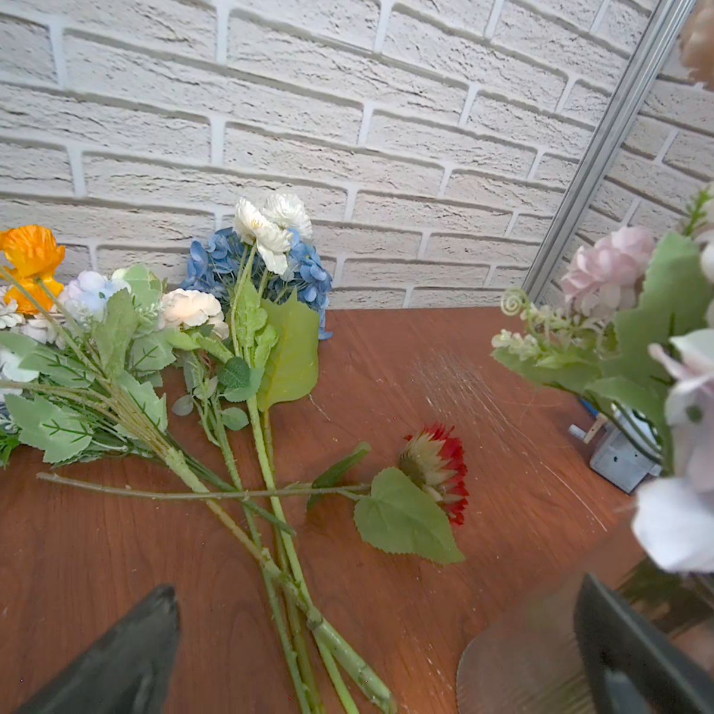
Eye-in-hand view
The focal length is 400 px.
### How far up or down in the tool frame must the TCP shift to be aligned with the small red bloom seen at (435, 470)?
Shift 13.9 cm down.

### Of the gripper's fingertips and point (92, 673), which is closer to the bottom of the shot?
Point (92, 673) is nearer the bottom of the shot than the gripper's fingertips.

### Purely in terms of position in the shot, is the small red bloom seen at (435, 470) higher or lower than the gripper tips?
The small red bloom seen at (435, 470) is higher in the shot.

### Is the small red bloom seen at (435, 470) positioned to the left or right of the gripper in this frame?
Right, no doubt.

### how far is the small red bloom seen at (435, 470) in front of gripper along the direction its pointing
Estimated 20.6 cm.

